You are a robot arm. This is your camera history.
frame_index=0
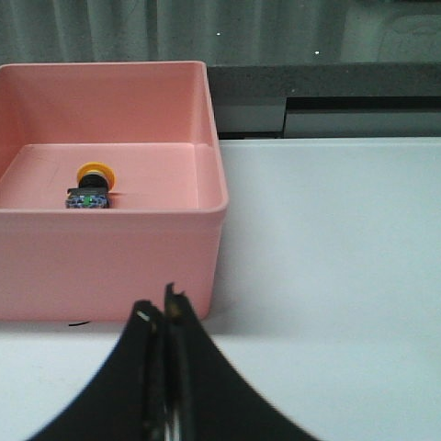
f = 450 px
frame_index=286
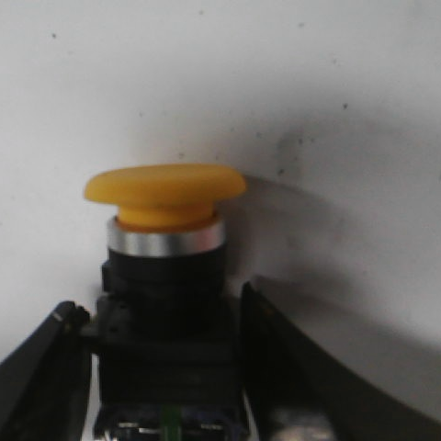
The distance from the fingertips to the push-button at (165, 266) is 0.025 m.
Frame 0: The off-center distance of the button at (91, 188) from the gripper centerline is 0.064 m left.
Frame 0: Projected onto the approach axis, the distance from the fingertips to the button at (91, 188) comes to 0.302 m.
